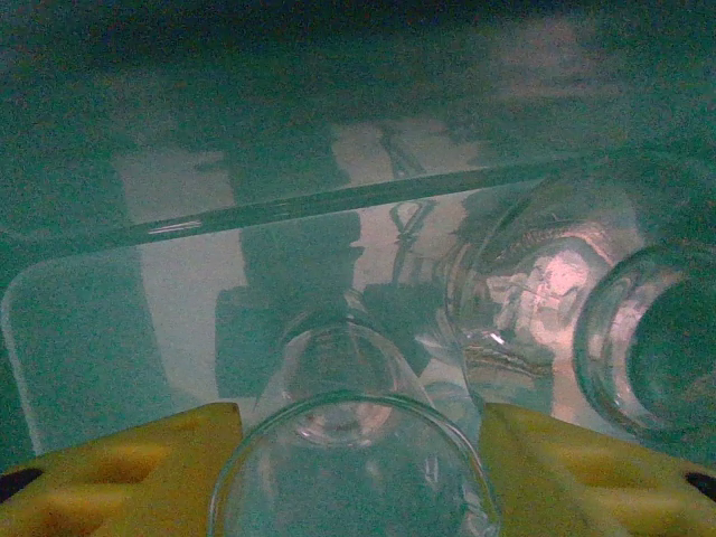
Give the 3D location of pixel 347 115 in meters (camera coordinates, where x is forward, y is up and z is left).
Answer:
(0.133, 0.046, 0.003)

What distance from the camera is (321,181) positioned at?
135 millimetres

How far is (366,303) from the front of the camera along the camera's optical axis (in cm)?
13.9

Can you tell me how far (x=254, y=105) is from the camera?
13.0cm

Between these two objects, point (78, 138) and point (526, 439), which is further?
point (78, 138)

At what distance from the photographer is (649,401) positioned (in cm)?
8.4

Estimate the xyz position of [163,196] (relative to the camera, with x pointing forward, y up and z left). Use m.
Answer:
(0.131, 0.022, 0.057)

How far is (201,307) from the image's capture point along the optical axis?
134 mm

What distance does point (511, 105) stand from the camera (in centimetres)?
13.7

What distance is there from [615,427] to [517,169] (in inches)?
3.19

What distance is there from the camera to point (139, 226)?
13.1cm

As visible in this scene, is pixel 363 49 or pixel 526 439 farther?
pixel 363 49

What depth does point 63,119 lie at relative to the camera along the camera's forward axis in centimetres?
12.6

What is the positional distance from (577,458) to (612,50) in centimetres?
12.9

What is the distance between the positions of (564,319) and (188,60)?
122 millimetres

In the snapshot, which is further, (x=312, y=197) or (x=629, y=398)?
(x=312, y=197)

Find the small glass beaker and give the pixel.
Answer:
(337, 370)

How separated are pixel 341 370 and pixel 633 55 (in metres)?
0.137
